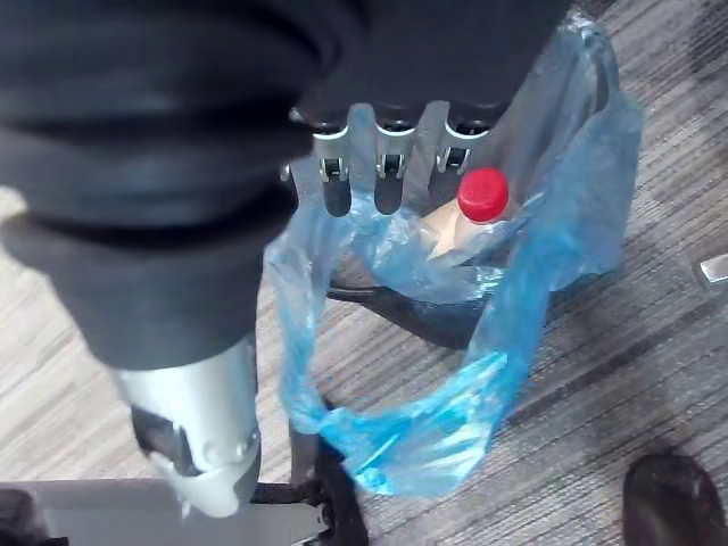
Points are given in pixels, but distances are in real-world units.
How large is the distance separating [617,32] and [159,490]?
2.240 feet

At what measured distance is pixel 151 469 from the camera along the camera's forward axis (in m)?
0.522

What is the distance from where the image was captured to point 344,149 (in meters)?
0.129

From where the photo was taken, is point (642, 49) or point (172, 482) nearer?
point (172, 482)

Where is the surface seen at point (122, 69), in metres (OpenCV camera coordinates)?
(-0.026, -0.024, 0.038)

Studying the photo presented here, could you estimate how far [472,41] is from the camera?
0.058 m

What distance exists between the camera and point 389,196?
16.5cm

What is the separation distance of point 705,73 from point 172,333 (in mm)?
583

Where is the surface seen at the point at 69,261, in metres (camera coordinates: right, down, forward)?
(-0.042, -0.004, 0.050)

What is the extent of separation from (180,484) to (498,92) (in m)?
0.116

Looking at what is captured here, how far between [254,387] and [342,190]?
3.69 inches

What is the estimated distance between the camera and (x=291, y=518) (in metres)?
0.351

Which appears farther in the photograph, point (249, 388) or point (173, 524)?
point (173, 524)

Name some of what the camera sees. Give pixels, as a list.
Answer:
- blue bag (559,171)

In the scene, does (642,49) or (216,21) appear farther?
(642,49)

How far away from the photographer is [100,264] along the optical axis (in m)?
0.049

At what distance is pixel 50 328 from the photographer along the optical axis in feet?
2.487

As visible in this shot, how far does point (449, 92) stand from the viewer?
0.071 meters
